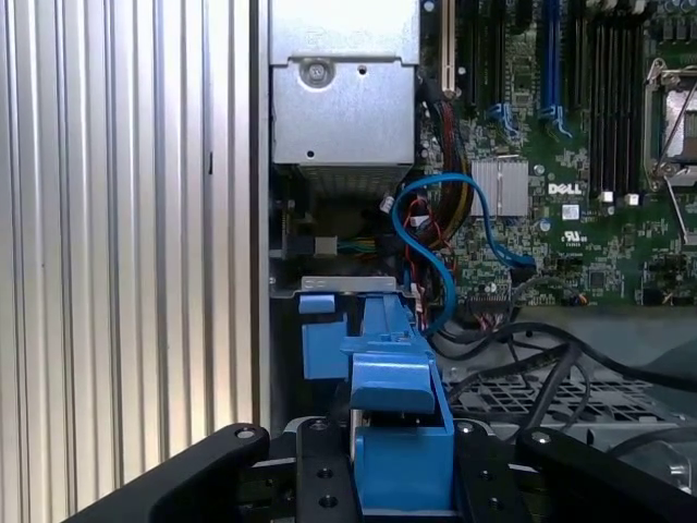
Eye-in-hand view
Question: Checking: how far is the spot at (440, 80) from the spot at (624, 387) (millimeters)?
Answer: 274 mm

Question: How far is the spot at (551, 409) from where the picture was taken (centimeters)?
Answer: 28.9 cm

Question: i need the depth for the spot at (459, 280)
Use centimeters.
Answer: 33.8 cm

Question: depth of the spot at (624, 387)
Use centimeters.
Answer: 32.9 cm

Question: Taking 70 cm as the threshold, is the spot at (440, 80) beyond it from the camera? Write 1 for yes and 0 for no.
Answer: 0

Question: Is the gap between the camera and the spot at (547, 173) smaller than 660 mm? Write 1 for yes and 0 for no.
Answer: 1

